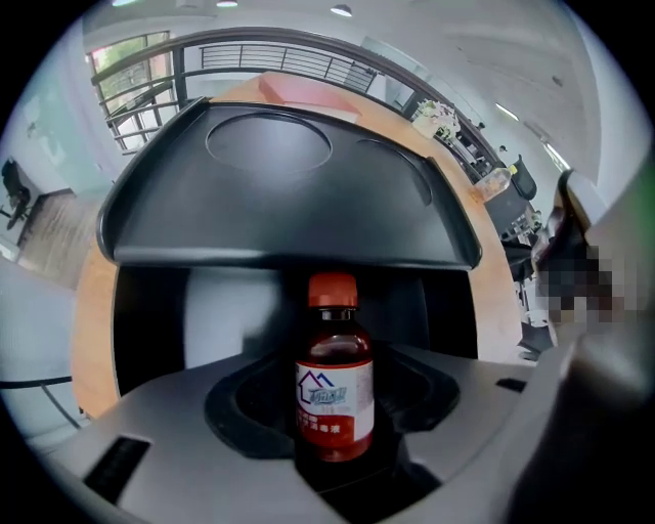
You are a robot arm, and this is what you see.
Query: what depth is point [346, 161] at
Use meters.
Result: 0.095 meters
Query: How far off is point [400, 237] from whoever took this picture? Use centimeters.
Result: 8.5 centimeters
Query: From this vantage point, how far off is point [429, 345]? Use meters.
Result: 0.140 meters
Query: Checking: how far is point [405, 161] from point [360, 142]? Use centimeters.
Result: 5.1 centimeters
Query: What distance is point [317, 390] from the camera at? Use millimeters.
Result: 62 millimeters
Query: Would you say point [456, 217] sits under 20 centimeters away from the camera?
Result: yes
